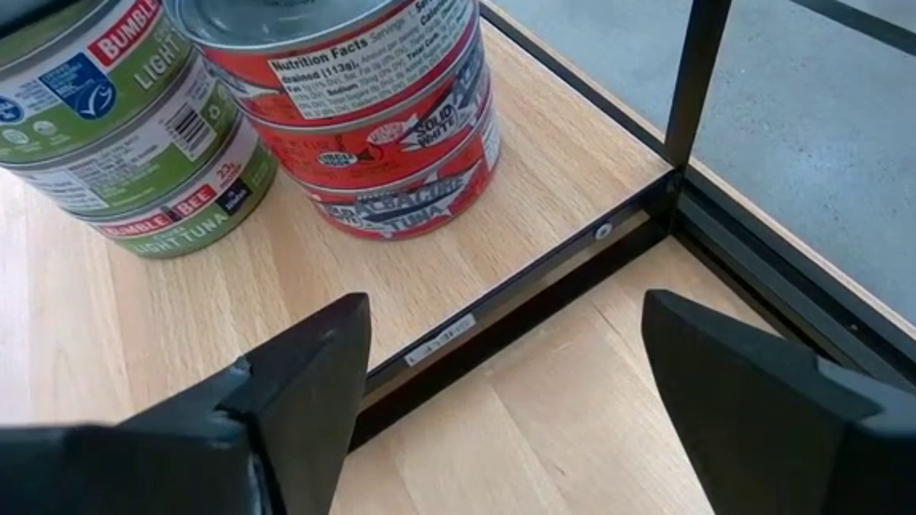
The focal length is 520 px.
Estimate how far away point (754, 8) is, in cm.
121.2
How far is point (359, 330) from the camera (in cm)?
9.7
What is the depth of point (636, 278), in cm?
21.6
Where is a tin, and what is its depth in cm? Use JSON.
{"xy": [332, 31], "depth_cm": 13.1}
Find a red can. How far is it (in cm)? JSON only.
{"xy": [364, 155], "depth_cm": 16.3}
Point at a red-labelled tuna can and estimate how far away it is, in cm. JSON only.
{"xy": [399, 211], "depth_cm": 18.6}
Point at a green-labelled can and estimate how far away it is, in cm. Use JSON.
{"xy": [182, 222], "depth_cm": 21.4}
